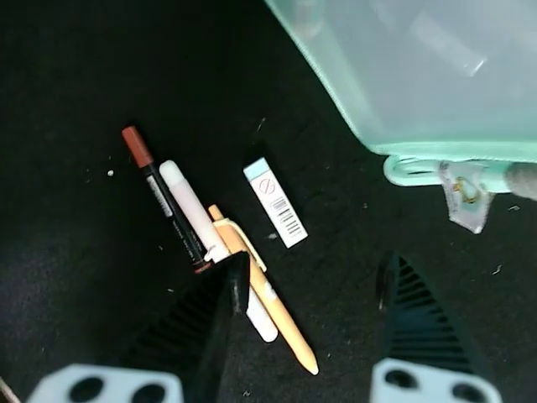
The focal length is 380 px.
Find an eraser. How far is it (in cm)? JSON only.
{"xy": [276, 202], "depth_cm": 26.2}
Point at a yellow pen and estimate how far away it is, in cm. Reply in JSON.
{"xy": [273, 315], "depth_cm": 27.0}
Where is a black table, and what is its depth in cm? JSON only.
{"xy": [76, 101], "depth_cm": 24.0}
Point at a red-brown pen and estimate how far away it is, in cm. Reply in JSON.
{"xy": [155, 189], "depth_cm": 25.0}
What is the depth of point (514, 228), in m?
0.298
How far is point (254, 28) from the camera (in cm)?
25.0
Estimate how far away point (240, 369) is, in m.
0.276
